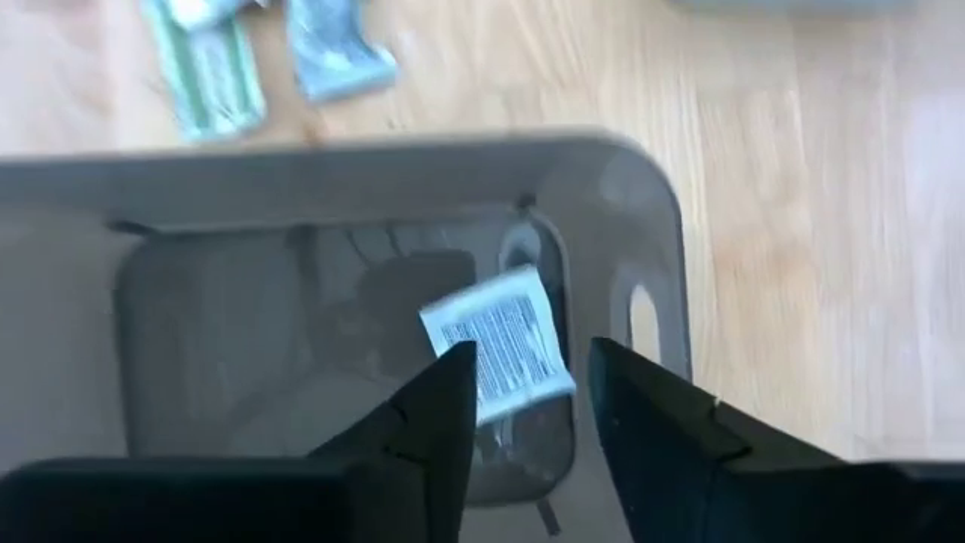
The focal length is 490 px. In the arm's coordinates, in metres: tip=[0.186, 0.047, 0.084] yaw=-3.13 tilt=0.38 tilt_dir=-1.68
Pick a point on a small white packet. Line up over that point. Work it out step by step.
Small white packet: pixel (498, 314)
Spot straight below the gripper: (503, 324)
Offset right in the image ≈ -0.002 m
Offset up in the image ≈ 0.004 m
Image right, in the arm's axes = (cos(yaw), sin(yaw)) = (cos(-3.13), sin(-3.13)) = (-1.000, -0.012)
Image up, in the arm's axes = (-sin(yaw), cos(yaw)) = (0.012, -1.000)
Move = offset right × image right + offset up × image up = -0.002 × (-1.000, -0.012) + 0.004 × (0.012, -1.000) = (0.002, -0.004) m
Goal = tip + move = (0.186, 0.047) + (0.002, -0.004) = (0.188, 0.043) m
Length of the move = √(0.002² + (-0.004)²) = 0.004 m
Lined up to begin with (within 0.02 m)? 0.004 < 0.02, so yes
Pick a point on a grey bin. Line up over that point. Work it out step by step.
Grey bin: pixel (287, 264)
Spot straight below the gripper: (503, 324)
Offset right in the image ≈ -0.085 m
Offset up in the image ≈ 0.024 m
Image right, in the arm's axes = (cos(yaw), sin(yaw)) = (cos(-3.13), sin(-3.13)) = (-1.000, -0.012)
Image up, in the arm's axes = (-sin(yaw), cos(yaw)) = (0.012, -1.000)
Move = offset right × image right + offset up × image up = -0.085 × (-1.000, -0.012) + 0.024 × (0.012, -1.000) = (0.085, -0.023) m
Goal = tip + move = (0.186, 0.047) + (0.085, -0.023) = (0.271, 0.024) m
Length of the move = √(0.085² + (-0.023)²) = 0.088 m
Lined up to begin with (within 0.02 m)? 0.088 ≥ 0.02, so no
